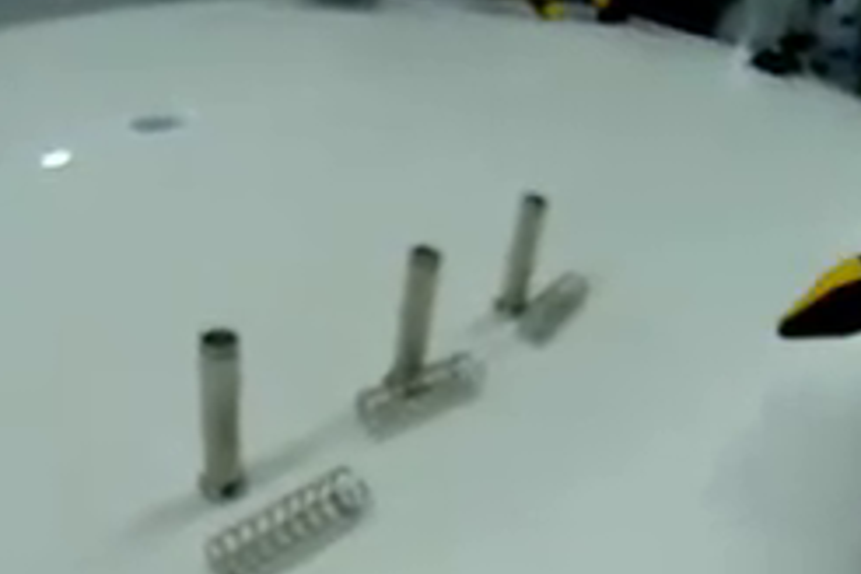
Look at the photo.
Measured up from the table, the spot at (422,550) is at 0in.
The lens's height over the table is 7in.
